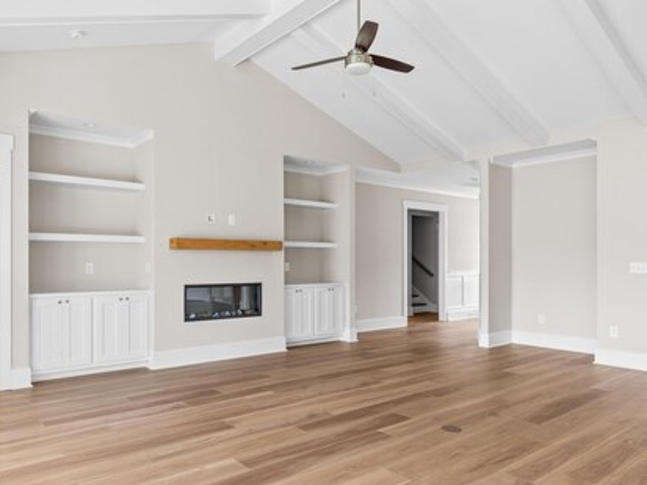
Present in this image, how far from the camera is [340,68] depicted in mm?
6159

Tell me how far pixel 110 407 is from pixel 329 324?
12.6 ft

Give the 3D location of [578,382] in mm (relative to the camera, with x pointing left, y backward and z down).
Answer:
(-2442, -5008, 1354)

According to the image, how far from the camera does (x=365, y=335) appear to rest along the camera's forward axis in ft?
26.5

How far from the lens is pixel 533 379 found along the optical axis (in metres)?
5.13

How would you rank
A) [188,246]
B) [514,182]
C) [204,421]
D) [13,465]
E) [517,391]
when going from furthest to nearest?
[514,182], [188,246], [517,391], [204,421], [13,465]

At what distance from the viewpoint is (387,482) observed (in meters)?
2.67

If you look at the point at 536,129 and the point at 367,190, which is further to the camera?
the point at 367,190

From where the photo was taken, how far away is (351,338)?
7490 millimetres

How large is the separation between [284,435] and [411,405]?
1225mm

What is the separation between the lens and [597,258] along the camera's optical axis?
6.17 m

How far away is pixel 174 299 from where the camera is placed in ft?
18.5

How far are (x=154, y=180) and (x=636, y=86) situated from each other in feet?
16.0

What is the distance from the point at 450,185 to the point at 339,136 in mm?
2937

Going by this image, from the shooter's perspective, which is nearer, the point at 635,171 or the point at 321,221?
the point at 635,171

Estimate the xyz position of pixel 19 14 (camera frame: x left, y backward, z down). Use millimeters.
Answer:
(2374, -3987, -1772)

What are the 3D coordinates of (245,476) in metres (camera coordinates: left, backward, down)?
(0.43, -2.71, 1.28)

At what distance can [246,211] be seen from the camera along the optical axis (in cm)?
632

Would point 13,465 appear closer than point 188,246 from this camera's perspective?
Yes

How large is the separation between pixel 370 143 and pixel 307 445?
5.44m

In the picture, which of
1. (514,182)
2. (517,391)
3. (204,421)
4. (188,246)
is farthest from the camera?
(514,182)

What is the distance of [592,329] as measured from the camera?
265 inches

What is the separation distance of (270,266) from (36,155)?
291 centimetres
